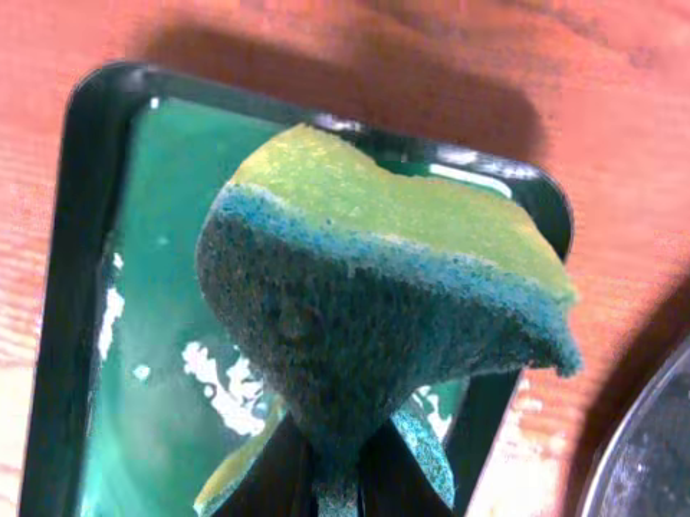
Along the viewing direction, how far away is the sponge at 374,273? The camera is 6.4cm from the sponge at 374,273.
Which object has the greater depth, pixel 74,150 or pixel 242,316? I'd go with pixel 74,150.
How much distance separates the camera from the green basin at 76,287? 19.8cm, roughly.
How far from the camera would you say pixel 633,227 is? The camera is 20.8cm from pixel 633,227.
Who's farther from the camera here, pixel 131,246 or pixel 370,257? Pixel 131,246 is further.
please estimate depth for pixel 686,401 That's 21.6cm.
